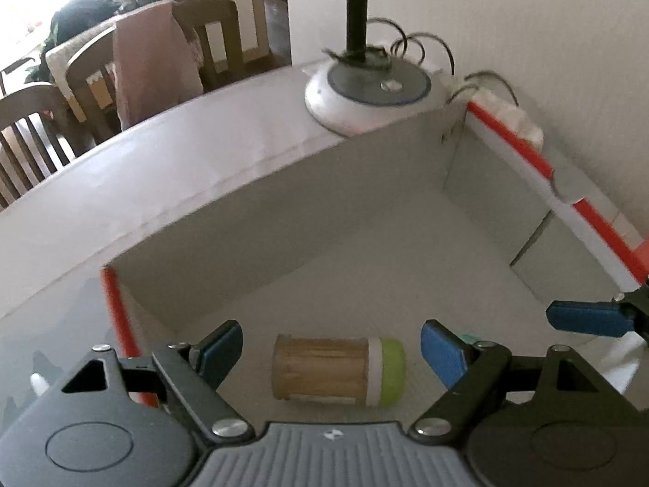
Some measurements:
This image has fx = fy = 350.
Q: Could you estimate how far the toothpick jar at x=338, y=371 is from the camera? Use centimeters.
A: 18.8 cm
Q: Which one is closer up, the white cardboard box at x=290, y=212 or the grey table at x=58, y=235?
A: the white cardboard box
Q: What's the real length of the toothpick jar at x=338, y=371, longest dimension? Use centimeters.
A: 7.7 cm
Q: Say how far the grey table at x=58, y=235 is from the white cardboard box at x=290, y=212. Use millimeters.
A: 280 mm
